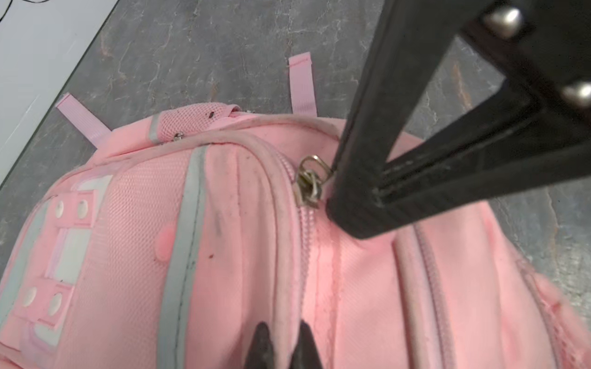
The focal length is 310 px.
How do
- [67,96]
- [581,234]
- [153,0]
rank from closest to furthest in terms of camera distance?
[581,234] → [67,96] → [153,0]

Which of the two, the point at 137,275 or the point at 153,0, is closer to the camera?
the point at 137,275

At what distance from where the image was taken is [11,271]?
9.62 inches

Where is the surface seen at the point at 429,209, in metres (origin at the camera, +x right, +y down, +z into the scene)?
(0.037, 0.006, 0.090)

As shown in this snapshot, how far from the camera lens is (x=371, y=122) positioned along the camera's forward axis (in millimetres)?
77

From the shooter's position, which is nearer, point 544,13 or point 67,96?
point 544,13

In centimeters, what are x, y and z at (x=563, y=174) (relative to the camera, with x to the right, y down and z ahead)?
(6.1, -0.2, 7.3)

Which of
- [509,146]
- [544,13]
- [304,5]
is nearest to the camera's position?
[544,13]

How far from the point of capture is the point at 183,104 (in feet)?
1.240

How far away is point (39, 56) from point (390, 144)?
1.937 feet

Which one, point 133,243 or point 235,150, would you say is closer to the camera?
point 235,150

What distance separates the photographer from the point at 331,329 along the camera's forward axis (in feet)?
0.332

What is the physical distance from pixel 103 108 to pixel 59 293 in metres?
0.290

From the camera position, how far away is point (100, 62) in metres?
0.458

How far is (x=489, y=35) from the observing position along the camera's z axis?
0.062m

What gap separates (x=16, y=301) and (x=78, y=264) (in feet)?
0.220

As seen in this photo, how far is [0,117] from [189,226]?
19.70 inches

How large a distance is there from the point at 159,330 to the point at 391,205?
9.5 centimetres

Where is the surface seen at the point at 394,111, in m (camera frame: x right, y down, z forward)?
(0.023, -0.016, 0.074)

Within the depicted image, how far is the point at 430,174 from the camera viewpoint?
0.089 m

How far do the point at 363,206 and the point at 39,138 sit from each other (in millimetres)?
513

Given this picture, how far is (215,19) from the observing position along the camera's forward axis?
0.425 m

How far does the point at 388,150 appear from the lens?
8.1 cm
